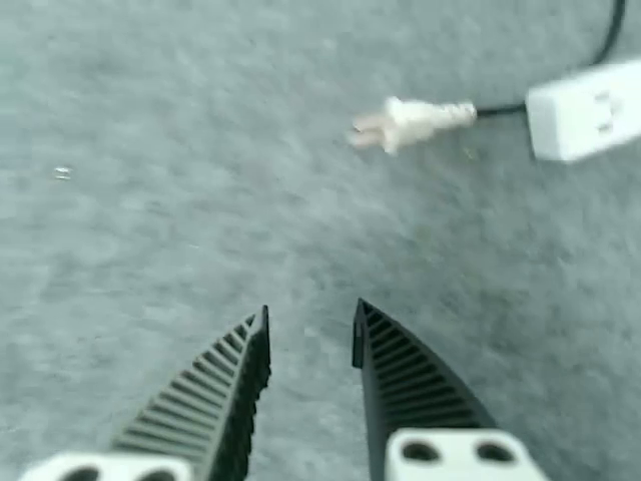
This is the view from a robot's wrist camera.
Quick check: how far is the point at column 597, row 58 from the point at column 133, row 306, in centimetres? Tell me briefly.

Just about 23.0 centimetres.

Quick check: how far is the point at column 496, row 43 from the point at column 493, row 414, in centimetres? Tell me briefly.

Just about 16.1 centimetres.

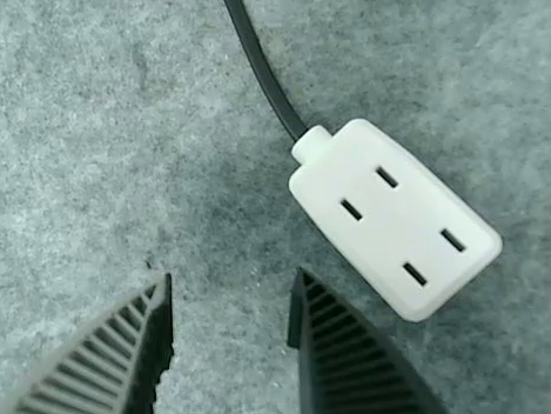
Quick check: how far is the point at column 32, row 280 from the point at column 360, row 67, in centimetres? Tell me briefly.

Just about 12.4 centimetres.

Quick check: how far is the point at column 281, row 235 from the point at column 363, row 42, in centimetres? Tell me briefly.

Just about 6.2 centimetres.

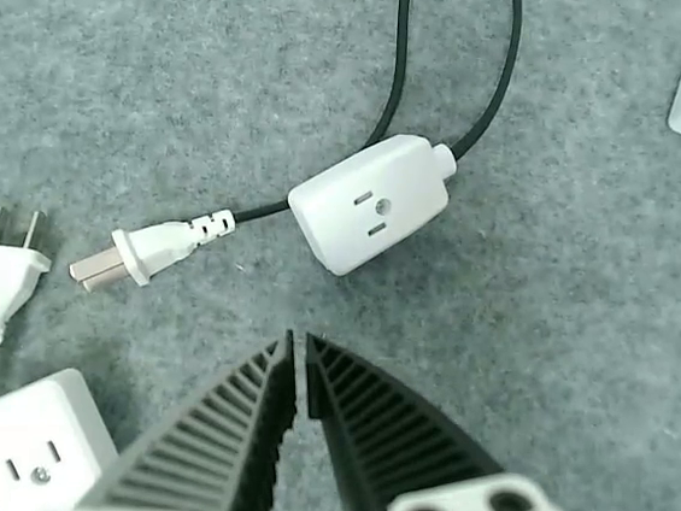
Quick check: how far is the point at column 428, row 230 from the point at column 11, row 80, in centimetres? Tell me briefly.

Just about 16.1 centimetres.

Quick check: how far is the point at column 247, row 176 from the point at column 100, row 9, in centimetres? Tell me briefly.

Just about 8.6 centimetres.

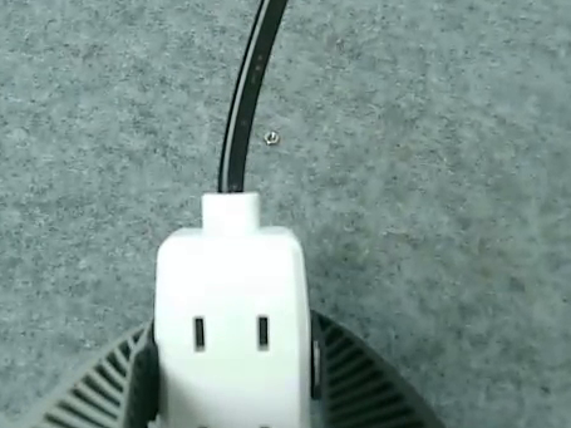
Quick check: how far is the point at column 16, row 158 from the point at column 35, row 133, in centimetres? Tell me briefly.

Just about 1.2 centimetres.

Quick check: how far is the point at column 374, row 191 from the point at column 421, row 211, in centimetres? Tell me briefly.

Just about 1.8 centimetres.

